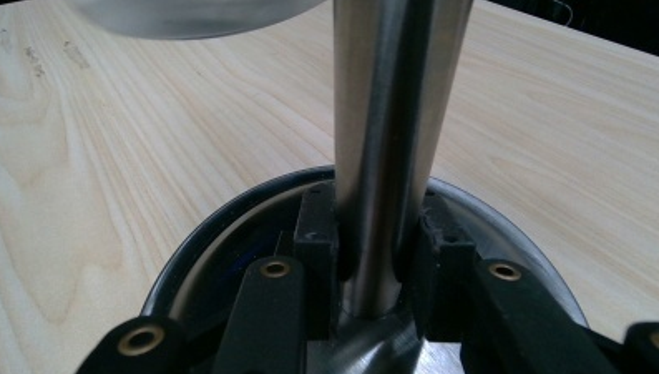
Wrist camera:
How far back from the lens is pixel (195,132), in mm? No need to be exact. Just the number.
194

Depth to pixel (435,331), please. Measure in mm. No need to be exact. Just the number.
75

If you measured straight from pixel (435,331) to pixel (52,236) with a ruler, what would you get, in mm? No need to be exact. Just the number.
154

